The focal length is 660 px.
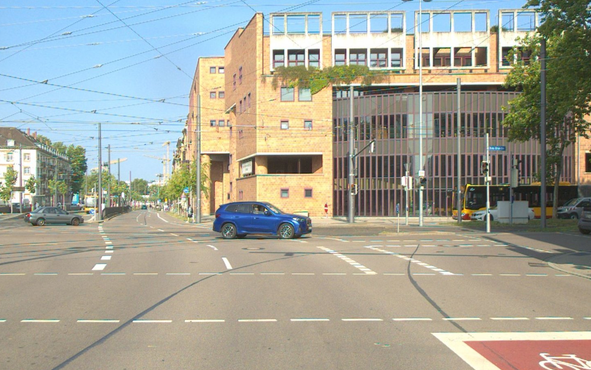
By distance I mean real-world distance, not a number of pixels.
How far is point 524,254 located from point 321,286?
36.3 feet

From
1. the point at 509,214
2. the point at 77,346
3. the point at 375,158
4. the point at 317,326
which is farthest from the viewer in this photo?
the point at 375,158

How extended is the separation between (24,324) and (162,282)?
4.72 metres

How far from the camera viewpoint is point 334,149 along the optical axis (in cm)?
6771

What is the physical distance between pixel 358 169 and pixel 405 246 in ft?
139

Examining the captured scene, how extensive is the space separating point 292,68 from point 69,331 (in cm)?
6109

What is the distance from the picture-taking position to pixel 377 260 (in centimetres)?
1838

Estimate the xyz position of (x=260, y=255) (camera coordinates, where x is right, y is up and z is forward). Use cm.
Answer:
(-103, -200, 1945)

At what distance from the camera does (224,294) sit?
11.2m

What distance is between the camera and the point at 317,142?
67164 millimetres

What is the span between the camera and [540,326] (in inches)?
333

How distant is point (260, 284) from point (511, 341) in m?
6.12

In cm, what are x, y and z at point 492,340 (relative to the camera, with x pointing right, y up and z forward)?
(224, -169, 748)

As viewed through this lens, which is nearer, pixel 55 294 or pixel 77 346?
pixel 77 346

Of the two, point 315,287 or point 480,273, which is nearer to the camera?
point 315,287

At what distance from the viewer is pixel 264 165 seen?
6888cm

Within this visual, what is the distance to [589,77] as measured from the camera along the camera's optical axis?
3413 centimetres

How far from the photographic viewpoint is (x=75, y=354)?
6614 mm

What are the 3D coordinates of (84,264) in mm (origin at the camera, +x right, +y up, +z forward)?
(-5324, -1922, 16491)

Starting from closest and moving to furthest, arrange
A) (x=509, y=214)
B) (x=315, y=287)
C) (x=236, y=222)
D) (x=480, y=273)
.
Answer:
(x=315, y=287)
(x=480, y=273)
(x=236, y=222)
(x=509, y=214)

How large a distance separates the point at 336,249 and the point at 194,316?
13530 mm

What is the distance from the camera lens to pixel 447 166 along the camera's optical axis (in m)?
63.7
